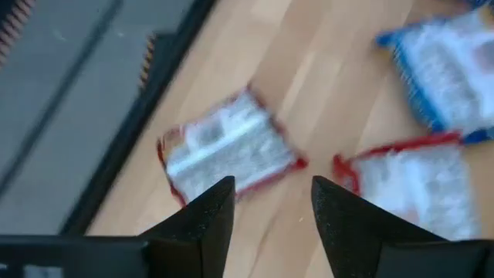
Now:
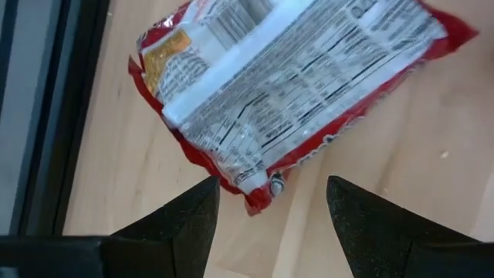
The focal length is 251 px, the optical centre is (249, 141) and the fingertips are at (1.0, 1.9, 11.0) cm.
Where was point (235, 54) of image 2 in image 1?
[202, 152]
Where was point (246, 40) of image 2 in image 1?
[209, 147]
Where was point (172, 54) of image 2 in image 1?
[177, 145]
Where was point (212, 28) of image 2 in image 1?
[196, 138]
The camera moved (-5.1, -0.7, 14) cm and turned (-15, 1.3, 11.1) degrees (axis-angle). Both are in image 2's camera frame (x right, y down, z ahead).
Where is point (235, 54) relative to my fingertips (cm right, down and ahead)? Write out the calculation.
Same point in image 1: (202, 152)
Lens distortion: small
With the camera's turn undone = (202, 152) rotated by (15, -1.3, -11.1) degrees = (192, 95)
Parallax in x = 192 − 235 = -43 px
Pixels from centre = 192 − 249 = -57 px
Depth = (focal length × move right − pixels from centre × move ahead) ÷ parallax = (251 × (-5.1) − (-57) × 14) ÷ (-43) = (-1280.1 − (-798)) ÷ (-43) = -482.1 ÷ (-43) = 11.2 cm
Right of the camera = (x − centre x) × depth ÷ focal length = (235 − 249) × 11.2 ÷ 251 = -0.6 cm
Down from the camera = (y − centre y) × depth ÷ focal length = (54 − 141) × 11.2 ÷ 251 = -3.9 cm
From the fingertips = (right, down, depth) − fingertips = (-0.6, -3.9, 11.2) − (1.0, 1.9, 11.0) = (-1.6, -5.8, 0.2) cm
Between the fingers? no
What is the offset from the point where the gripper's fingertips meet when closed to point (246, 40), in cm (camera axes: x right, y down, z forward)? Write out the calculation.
Same point in image 1: (209, 147)
Lens distortion: small
With the camera's turn undone = (209, 147) rotated by (15, -1.3, -11.1) degrees = (198, 89)
Parallax in y = 89 − 40 = 49 px
Pixels from centre = 89 − 141 = -52 px
Depth = (focal length × move down − pixels from centre × move ahead) ÷ parallax = (251 × (-0.7) − (-52) × 14) ÷ 49 = (-175.7 − (-728)) ÷ 49 = 552.3 ÷ 49 = 11.3 cm
Right of the camera = (x − centre x) × depth ÷ focal length = (246 − 249) × 11.3 ÷ 251 = -0.1 cm
Down from the camera = (y − centre y) × depth ÷ focal length = (40 − 141) × 11.3 ÷ 251 = -4.5 cm
From the fingertips = (right, down, depth) − fingertips = (-0.1, -4.5, 11.3) − (1.0, 1.9, 11.0) = (-1.1, -6.4, 0.3) cm
Between the fingers? no
